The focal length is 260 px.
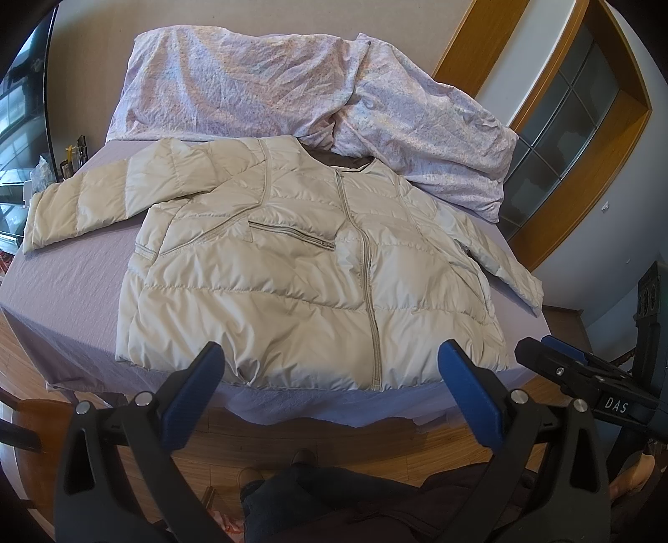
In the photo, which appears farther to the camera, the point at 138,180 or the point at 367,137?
the point at 367,137

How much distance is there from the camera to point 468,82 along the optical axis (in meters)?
0.55

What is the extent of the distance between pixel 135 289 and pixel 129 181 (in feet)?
0.76

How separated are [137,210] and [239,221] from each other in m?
0.17

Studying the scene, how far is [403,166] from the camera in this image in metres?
0.63

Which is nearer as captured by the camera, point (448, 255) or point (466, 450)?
point (448, 255)

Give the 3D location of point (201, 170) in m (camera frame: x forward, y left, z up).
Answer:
(0.343, 0.207, 0.161)

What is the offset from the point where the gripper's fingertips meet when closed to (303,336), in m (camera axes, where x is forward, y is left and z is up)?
(0.119, 0.029, -0.029)

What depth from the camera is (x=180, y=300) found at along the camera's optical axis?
214 mm

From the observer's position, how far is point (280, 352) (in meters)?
0.22

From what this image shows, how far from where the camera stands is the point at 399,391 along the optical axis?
31.5 centimetres

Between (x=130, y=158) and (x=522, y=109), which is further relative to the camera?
(x=522, y=109)

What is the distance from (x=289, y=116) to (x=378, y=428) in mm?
1155

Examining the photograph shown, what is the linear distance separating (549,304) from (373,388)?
2.81 metres

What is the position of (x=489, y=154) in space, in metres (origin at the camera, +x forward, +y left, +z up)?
(0.628, -0.489, 0.369)

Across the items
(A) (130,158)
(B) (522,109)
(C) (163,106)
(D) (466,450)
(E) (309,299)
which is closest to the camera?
(E) (309,299)

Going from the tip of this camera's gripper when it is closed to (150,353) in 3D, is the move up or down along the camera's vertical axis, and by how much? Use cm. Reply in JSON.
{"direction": "down", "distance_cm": 3.6}

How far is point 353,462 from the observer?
82.8 cm

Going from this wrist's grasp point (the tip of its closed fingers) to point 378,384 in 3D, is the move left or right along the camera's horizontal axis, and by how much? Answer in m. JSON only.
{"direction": "right", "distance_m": 0.052}

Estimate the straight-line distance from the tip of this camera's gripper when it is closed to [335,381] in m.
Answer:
0.13

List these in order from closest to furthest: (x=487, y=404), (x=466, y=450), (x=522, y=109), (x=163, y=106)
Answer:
(x=487, y=404)
(x=163, y=106)
(x=522, y=109)
(x=466, y=450)

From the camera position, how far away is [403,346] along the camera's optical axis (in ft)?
0.94

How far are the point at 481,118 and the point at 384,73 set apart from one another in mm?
318

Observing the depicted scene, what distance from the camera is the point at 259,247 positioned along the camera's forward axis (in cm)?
28.3

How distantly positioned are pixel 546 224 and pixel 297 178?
176.5 centimetres

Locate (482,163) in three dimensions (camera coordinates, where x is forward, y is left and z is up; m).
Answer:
(0.628, -0.449, 0.329)

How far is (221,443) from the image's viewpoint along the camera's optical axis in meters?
0.72
